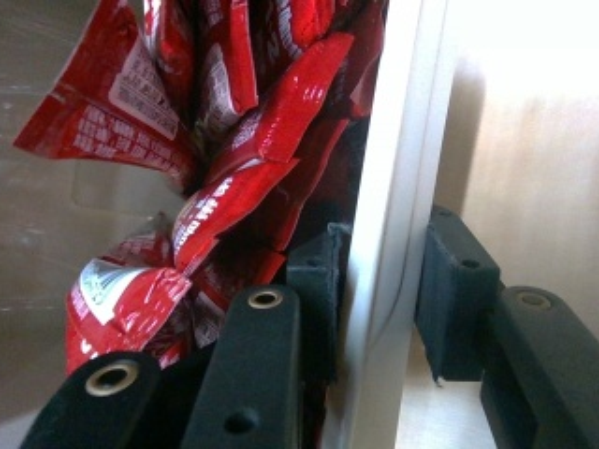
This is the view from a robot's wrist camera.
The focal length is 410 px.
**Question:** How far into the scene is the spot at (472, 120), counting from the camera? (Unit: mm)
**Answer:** Approx. 126 mm.

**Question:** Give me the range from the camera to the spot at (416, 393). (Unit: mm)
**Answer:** Approx. 136 mm.

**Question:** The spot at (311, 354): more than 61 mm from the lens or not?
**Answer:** Yes.

